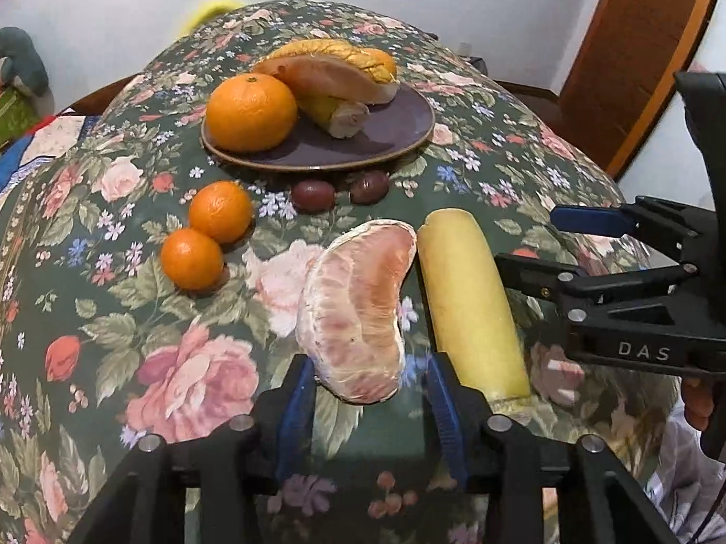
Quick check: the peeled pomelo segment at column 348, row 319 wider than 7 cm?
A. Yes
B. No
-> B.
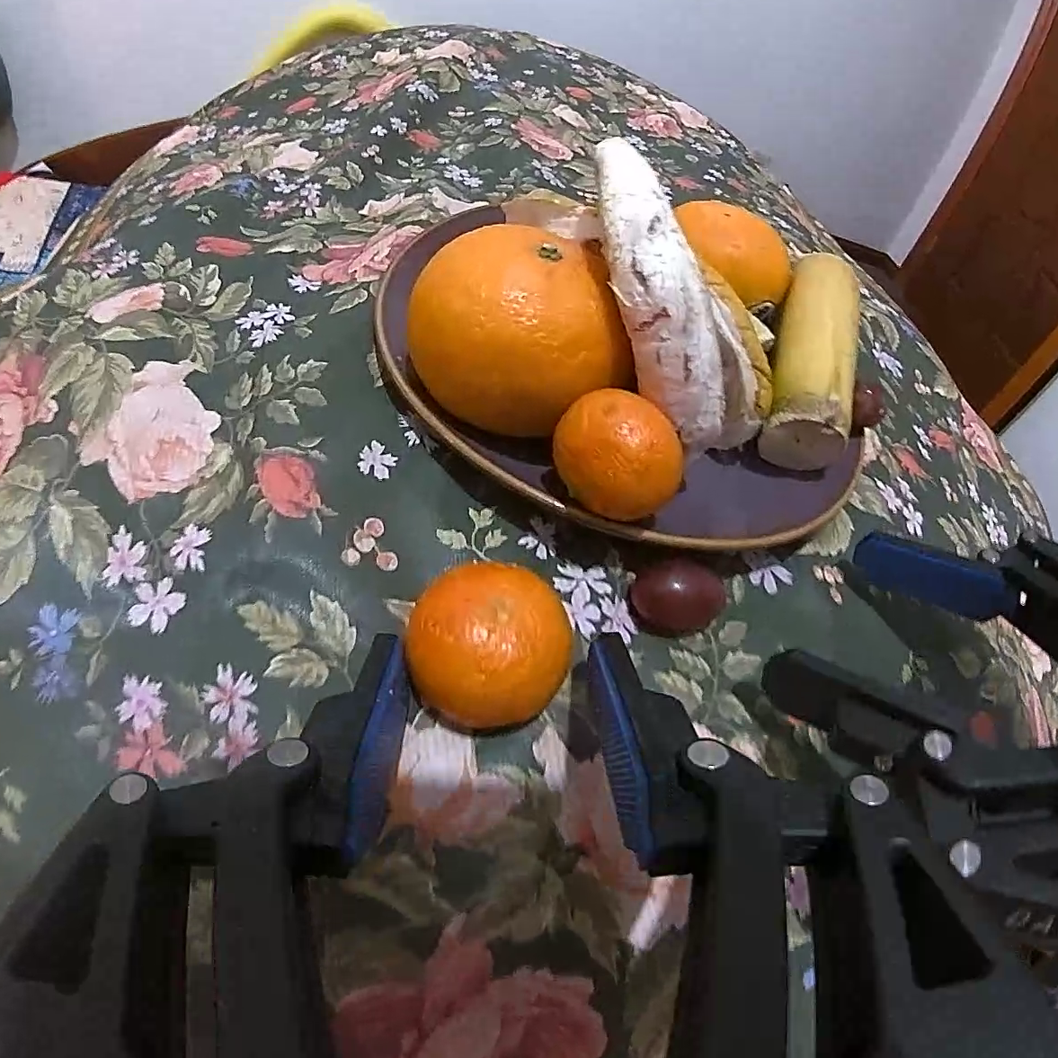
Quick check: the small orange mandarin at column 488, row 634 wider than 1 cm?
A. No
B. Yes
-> B.
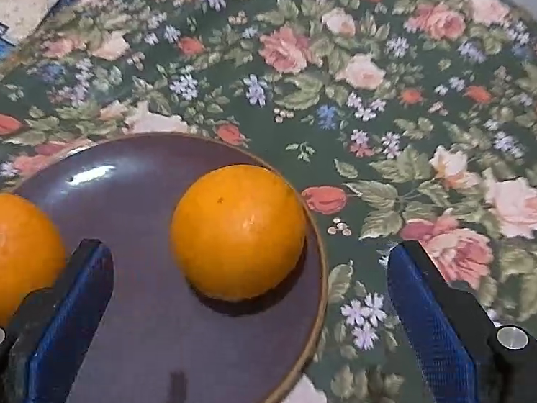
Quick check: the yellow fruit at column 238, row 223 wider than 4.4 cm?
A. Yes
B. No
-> A.
